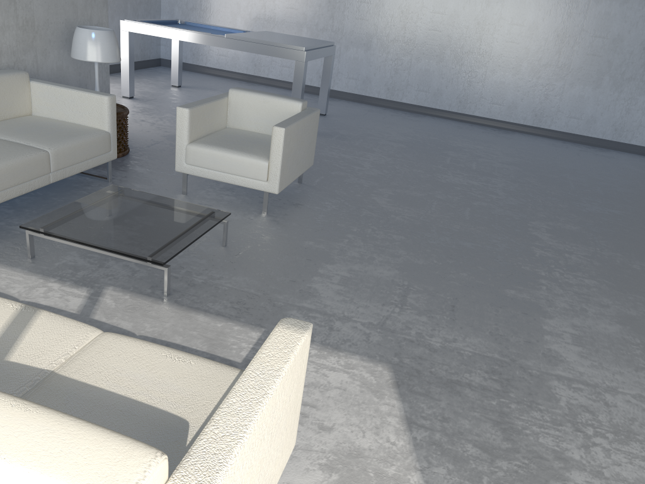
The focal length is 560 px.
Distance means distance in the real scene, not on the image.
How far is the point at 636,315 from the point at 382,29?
5587 millimetres

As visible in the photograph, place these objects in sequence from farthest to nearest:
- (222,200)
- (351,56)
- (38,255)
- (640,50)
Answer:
(351,56) → (640,50) → (222,200) → (38,255)

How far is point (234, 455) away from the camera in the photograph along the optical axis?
1056 millimetres

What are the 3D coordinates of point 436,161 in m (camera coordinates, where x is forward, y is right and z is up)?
(5.57, 1.13, 0.81)

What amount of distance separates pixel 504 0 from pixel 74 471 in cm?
748

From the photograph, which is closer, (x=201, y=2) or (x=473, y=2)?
(x=473, y=2)

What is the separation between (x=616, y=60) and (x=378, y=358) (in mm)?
6266

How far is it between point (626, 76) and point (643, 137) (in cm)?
81

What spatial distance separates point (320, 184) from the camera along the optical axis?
4433 millimetres

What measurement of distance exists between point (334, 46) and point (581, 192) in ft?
10.5

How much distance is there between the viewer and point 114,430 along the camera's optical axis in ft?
4.41

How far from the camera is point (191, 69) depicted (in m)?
8.48

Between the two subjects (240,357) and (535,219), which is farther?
(535,219)

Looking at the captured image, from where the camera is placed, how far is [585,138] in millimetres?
7328

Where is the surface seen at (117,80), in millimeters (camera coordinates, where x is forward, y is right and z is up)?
(7112, -2610, 2049)

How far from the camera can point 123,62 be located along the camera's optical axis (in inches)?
241

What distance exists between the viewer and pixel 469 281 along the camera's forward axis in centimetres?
320

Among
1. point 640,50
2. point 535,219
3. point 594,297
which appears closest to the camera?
point 594,297

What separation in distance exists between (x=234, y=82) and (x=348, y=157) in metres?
3.63

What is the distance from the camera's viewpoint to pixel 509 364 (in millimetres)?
2492

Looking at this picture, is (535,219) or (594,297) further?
(535,219)

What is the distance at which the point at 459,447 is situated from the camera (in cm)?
198

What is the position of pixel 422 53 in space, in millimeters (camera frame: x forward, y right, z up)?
(7493, 1348, 2531)
